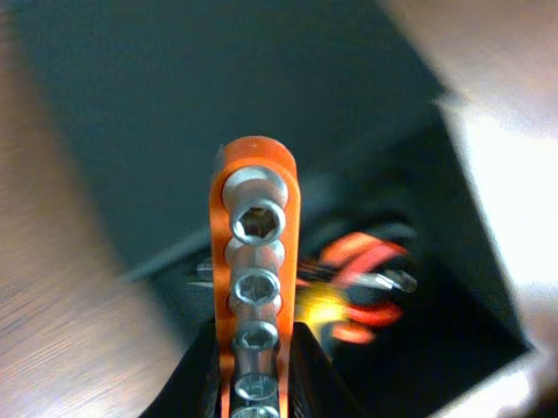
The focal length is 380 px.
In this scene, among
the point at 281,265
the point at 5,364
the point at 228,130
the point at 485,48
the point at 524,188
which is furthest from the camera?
the point at 524,188

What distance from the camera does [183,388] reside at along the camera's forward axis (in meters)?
0.062

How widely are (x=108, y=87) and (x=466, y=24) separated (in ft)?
0.860

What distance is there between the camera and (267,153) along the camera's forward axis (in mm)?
71

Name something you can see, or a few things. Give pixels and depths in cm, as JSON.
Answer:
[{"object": "pliers", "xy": [362, 279], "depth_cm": 29.2}, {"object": "box", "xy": [431, 290], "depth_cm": 32.4}, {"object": "orange socket holder", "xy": [287, 279], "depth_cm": 7.8}]

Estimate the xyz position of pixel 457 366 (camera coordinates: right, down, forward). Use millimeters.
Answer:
(126, 112, 272)

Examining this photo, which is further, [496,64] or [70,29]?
[496,64]

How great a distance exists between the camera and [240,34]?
214 millimetres

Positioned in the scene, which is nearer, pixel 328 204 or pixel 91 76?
pixel 91 76

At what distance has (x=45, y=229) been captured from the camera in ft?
0.798

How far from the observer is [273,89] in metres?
0.206

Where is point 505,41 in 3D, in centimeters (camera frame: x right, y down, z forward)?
(17.6, -13.1, 30.3)

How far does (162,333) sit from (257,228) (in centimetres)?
24.1

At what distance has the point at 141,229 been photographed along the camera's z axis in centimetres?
18.7

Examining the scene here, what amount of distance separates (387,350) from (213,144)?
0.228 m

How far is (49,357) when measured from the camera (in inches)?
10.17

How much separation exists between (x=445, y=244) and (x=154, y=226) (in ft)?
0.724

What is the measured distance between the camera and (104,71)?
207 millimetres
